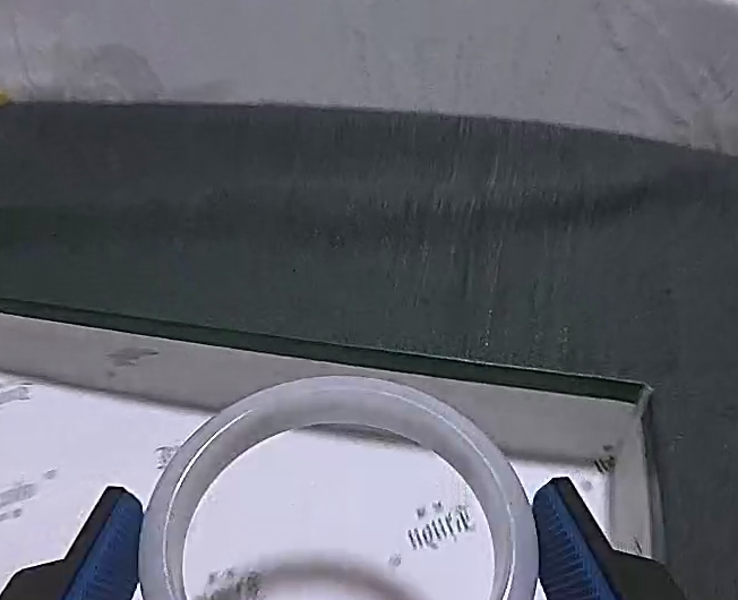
Taking depth into account, the spot at column 54, row 412 and the tray at pixel column 642, row 469 are 17.6 cm apart.
From where the picture was taken, the spot at column 633, row 502 is about 16.4 cm away.
The tray at pixel column 642, row 469 appears at a camera distance of 16.2 cm.
From where the picture was taken, the spot at column 595, row 153 is about 33.6 cm away.
The distance of the spot at column 112, row 515 from the spot at column 633, row 502 is about 12.7 cm.
